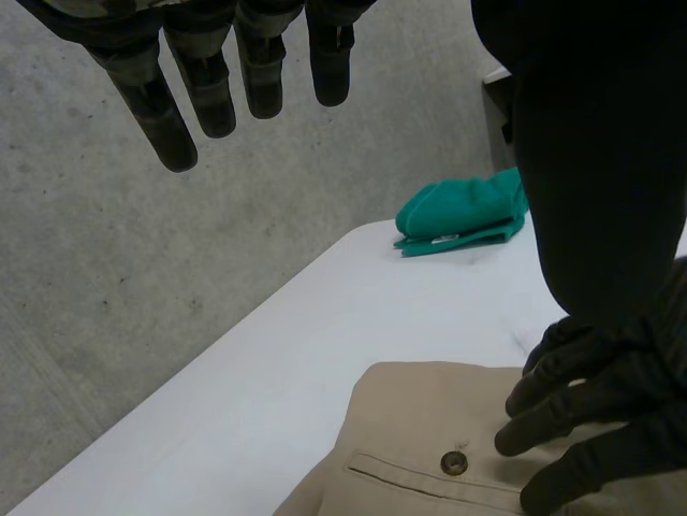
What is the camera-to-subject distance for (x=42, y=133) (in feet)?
1.816

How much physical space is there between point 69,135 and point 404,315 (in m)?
0.516

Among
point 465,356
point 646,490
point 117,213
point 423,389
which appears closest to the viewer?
point 646,490

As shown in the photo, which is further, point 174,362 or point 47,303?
point 174,362

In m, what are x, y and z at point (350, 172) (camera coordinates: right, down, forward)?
(0.014, -0.212, 1.007)

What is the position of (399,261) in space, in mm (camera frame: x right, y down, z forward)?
(90, 0, 689)

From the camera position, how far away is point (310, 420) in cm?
41.7

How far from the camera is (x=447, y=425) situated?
0.319 meters

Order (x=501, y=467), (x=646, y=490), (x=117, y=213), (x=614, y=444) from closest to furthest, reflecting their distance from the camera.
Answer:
(x=614, y=444), (x=646, y=490), (x=501, y=467), (x=117, y=213)

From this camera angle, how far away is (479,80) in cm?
160.3

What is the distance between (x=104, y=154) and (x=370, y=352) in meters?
0.476

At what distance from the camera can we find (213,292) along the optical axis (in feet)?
2.363

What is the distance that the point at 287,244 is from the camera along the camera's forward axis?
33.41 inches

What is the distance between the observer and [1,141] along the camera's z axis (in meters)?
0.521

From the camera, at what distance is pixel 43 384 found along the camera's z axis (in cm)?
53.5

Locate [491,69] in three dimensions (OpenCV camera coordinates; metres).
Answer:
(0.592, -0.776, 1.691)

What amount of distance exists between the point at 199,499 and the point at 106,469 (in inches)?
7.41

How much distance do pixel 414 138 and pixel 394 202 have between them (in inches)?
9.24

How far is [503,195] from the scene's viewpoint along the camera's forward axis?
0.588 m

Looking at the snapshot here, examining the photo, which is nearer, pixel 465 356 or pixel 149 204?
pixel 465 356

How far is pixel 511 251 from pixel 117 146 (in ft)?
1.923

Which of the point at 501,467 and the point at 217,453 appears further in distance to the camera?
the point at 217,453

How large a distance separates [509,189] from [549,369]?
1.329 feet
